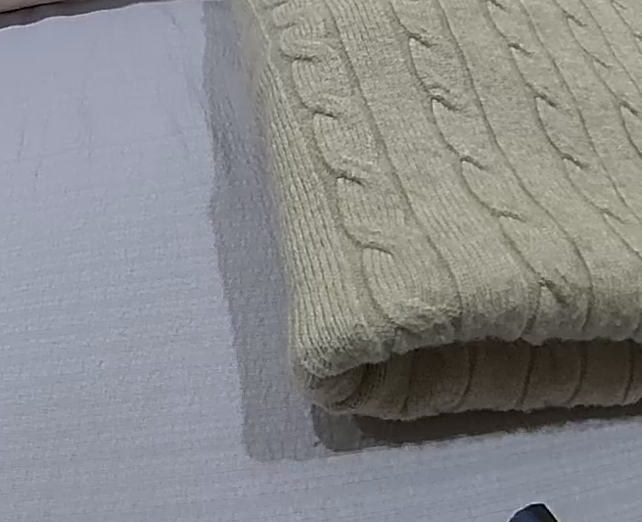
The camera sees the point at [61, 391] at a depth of 11.1 cm.
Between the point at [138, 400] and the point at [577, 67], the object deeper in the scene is the point at [577, 67].
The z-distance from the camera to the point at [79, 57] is 21.3 cm.
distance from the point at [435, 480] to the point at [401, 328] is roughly 3.4 cm
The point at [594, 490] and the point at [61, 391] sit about 11.0 cm from each other.
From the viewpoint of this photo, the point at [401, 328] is 9.3 cm away.
